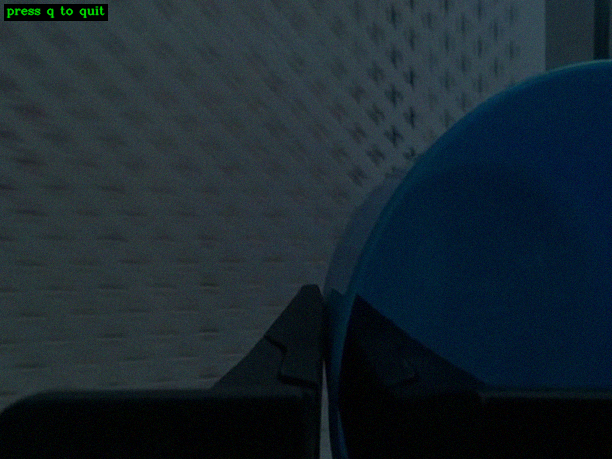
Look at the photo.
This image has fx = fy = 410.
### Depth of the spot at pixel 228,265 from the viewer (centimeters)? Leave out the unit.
13.9

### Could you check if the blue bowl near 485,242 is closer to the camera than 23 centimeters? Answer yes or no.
yes

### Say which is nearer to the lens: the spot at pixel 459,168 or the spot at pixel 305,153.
spot at pixel 459,168

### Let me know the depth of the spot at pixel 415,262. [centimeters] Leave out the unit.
12.6

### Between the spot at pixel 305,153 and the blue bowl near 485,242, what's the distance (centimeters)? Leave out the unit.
6.6

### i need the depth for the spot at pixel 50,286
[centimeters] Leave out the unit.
12.3

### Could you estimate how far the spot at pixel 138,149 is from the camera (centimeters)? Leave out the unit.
13.1

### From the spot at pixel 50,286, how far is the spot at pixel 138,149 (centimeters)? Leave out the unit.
5.0

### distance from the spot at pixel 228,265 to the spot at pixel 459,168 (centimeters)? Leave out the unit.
7.8

